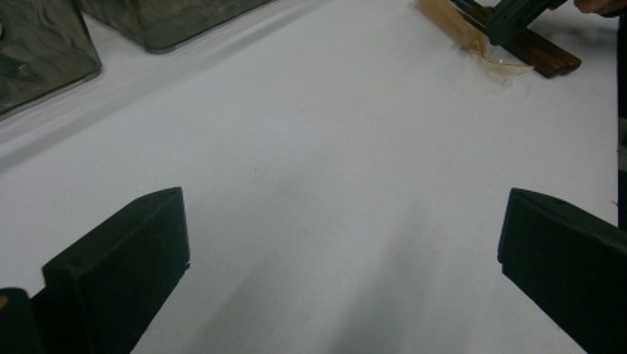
So how far away from us is the spoon at (502, 69) in this picture?
Answer:
24.5 cm.
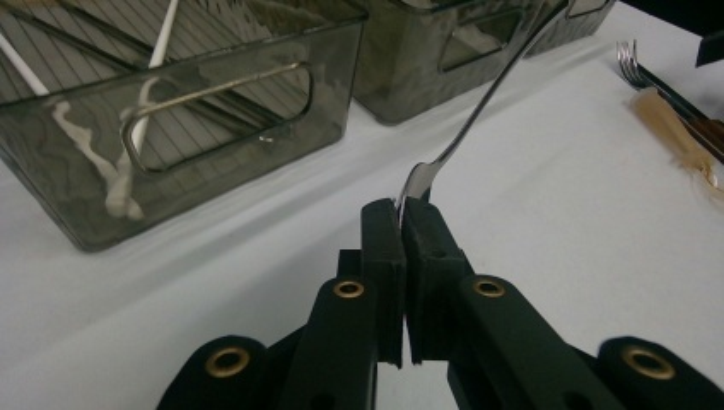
So how far away from us is the slim metal utensil at (477, 106) in this picture?
Answer:
27.9 cm.
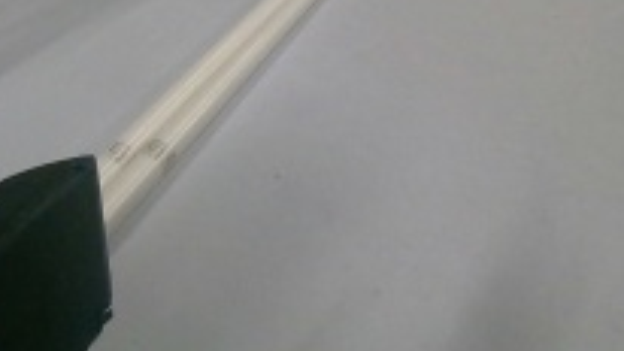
So how far away from us is the spot at (234, 16) in this picture?
Answer:
20.8 cm.
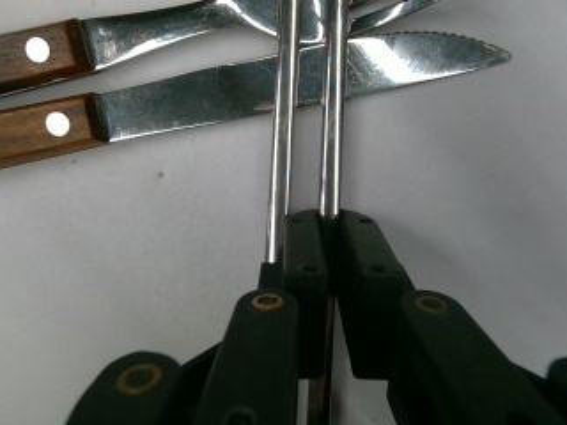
So how far away from us is the spot at (132, 195) in this picture?
Answer:
11.0 cm.
